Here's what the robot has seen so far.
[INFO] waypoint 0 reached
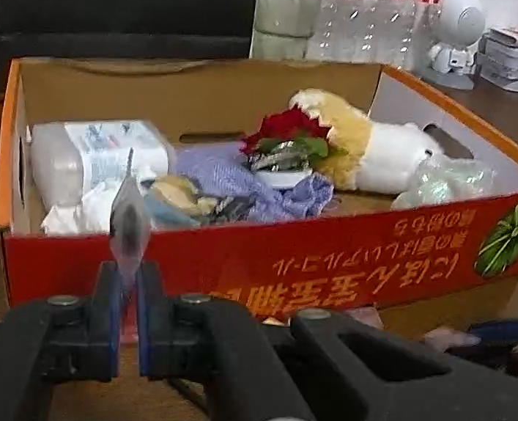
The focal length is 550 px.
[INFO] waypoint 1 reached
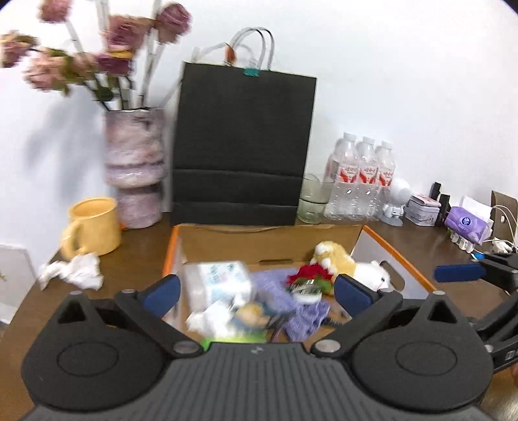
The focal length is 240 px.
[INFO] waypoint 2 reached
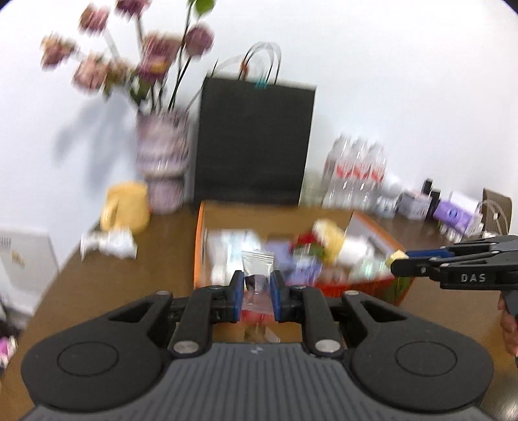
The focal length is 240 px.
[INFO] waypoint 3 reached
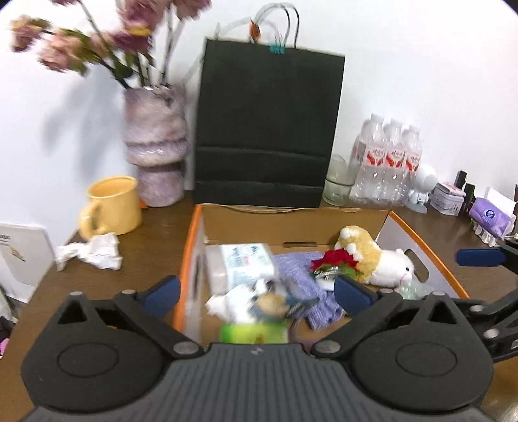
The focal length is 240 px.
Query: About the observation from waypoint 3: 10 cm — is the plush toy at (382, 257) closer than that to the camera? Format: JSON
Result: {"result": false}
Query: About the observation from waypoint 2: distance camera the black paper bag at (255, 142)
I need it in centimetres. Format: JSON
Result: {"result_cm": 52.8}
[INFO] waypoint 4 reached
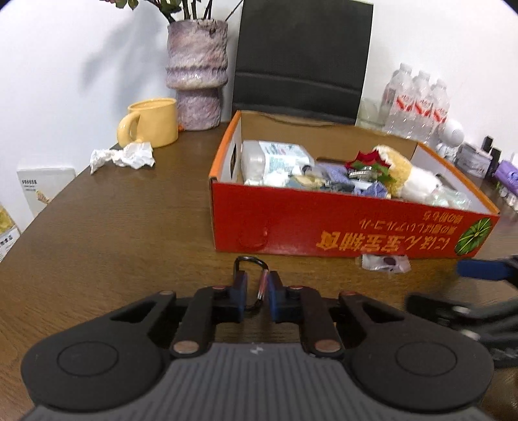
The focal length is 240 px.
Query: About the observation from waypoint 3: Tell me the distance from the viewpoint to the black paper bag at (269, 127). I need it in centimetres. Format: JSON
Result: {"result_cm": 41.1}
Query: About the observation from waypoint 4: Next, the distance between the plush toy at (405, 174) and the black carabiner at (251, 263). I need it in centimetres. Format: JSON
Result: {"result_cm": 24.4}
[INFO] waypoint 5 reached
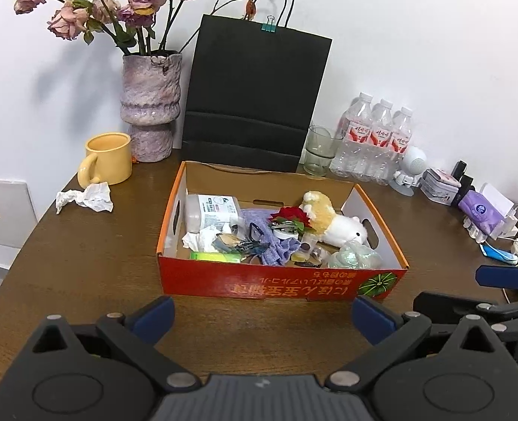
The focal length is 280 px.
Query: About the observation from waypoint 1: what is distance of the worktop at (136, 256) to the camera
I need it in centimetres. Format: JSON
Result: {"result_cm": 37.9}
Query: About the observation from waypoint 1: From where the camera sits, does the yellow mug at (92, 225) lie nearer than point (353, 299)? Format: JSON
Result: {"result": false}
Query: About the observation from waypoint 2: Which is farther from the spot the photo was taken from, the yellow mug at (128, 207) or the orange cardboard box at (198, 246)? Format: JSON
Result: {"result": "yellow mug"}
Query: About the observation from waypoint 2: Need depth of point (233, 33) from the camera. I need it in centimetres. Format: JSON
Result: {"result_cm": 49.7}
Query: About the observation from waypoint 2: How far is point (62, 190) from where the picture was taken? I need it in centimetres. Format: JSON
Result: {"result_cm": 58.6}
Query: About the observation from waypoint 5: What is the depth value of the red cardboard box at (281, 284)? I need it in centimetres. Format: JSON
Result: {"result_cm": 33.0}
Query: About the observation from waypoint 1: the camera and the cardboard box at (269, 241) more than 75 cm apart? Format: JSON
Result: {"result": false}
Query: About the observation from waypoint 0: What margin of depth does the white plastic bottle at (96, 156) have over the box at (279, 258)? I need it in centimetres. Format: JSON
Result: {"result_cm": 6.9}
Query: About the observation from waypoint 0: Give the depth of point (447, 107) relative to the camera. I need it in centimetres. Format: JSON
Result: {"result_cm": 42.3}
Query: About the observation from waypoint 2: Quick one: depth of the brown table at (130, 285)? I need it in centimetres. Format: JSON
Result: {"result_cm": 32.0}
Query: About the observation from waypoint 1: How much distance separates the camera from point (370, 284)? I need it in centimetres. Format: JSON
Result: {"result_cm": 31.4}
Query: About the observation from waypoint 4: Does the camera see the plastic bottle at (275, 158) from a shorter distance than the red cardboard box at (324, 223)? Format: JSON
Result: {"result": false}
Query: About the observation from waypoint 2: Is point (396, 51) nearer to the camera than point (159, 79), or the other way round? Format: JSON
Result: {"result": "point (159, 79)"}
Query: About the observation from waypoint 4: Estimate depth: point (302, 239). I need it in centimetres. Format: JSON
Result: {"result_cm": 19.7}
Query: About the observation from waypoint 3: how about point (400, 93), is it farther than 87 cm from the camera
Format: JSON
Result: {"result": false}
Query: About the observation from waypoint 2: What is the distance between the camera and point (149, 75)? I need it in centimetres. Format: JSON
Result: {"result_cm": 35.2}
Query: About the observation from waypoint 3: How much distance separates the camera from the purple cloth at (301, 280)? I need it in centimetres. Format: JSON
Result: {"result_cm": 29.8}
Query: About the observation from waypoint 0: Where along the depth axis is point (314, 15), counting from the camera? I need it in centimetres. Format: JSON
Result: {"result_cm": 63.5}
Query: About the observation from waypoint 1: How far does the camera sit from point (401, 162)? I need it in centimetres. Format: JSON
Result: {"result_cm": 63.9}
